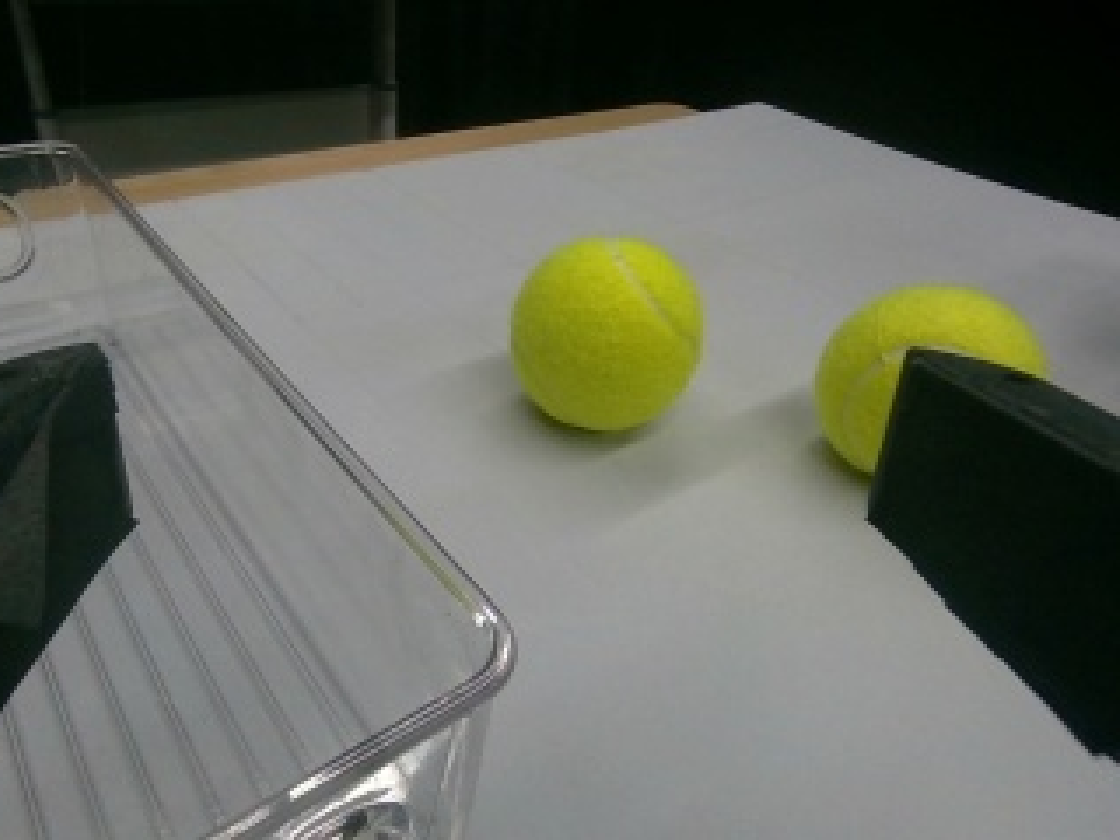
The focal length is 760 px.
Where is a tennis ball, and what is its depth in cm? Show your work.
Position in the image: (607, 313)
Endpoints: (512, 334), (701, 334)
Size in the image = 701 - 512 = 189 px
Physical size ≈ 6.1 cm
Depth = focal length × physical size / size in the image = 760 × 6.1 / 189 = 24.5 cm
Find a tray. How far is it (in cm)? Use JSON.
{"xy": [250, 701], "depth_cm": 17.8}
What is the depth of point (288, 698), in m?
0.180
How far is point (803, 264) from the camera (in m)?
0.411
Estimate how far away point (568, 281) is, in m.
0.242
